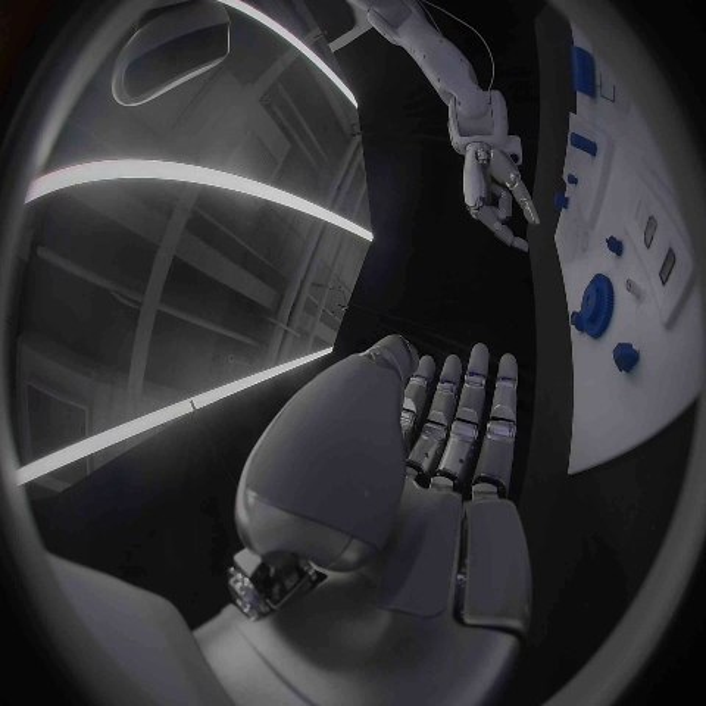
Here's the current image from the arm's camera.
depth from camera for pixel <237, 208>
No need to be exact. Looks like 1.8 m.
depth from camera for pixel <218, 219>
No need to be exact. Looks like 1.7 m.
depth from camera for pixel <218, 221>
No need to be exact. Looks like 1.7 m.
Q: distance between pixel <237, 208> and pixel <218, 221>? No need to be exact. About 0.3 m, straight-line.
